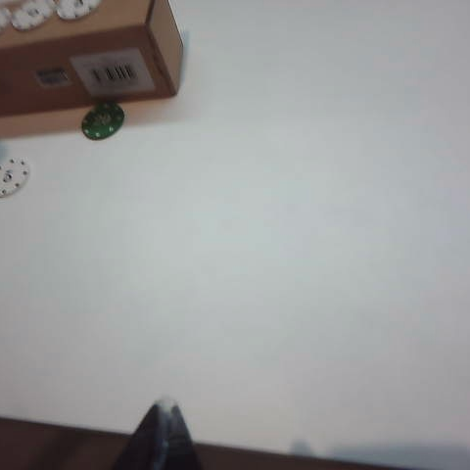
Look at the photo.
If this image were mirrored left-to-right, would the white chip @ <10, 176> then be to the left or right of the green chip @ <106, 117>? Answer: right
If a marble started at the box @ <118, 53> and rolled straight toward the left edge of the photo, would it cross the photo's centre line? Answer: no
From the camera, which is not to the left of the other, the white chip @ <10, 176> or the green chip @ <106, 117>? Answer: the green chip
